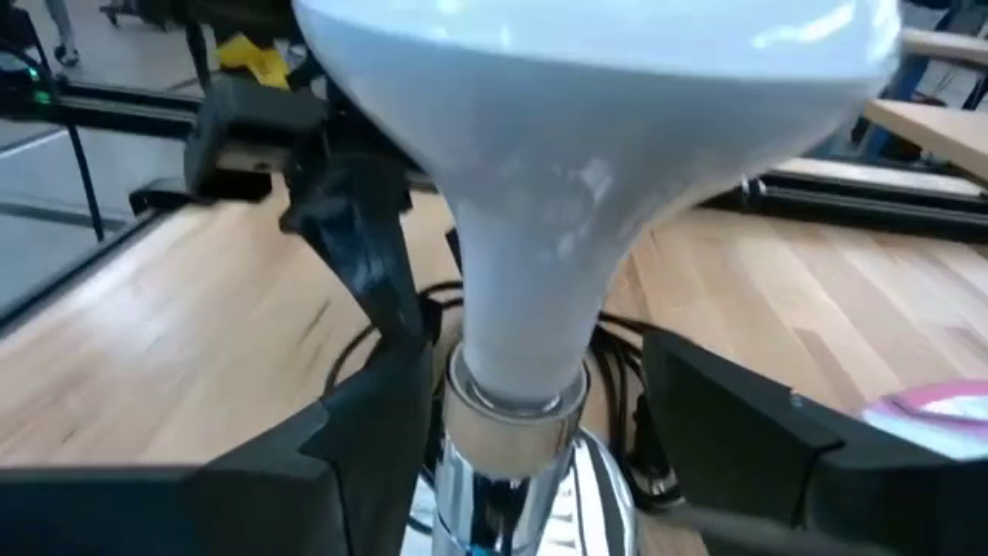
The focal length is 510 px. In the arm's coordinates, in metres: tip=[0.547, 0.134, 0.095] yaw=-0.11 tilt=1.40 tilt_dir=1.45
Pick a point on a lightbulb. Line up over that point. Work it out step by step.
Lightbulb: at (587, 155)
Spot straight below the gripper: (511, 527)
Offset right in the image ≈ -0.005 m, ignoring height (the point only appears right of the landing spot because of the viewpoint)
Offset up in the image ≈ -0.027 m, ignoring height (the point only appears above the landing spot because of the viewpoint)
Image right, in the arm's axes = (cos(yaw), sin(yaw)) = (cos(-0.11), sin(-0.11)) = (0.994, -0.110)
Image up, in the arm's axes = (-sin(yaw), cos(yaw)) = (0.110, 0.994)
Move = offset right · image right + offset up · image up = -0.005 · (0.994, -0.110) + (-0.027) · (0.110, 0.994) = (-0.008, -0.026) m
Goal = tip + move = (0.547, 0.134) + (-0.008, -0.026) = (0.539, 0.108) m
Distance to move = √((-0.008)² + (-0.026)²) = 0.027 m
Lined up to begin with (within 0.02 m)? 0.027 ≥ 0.02, so no
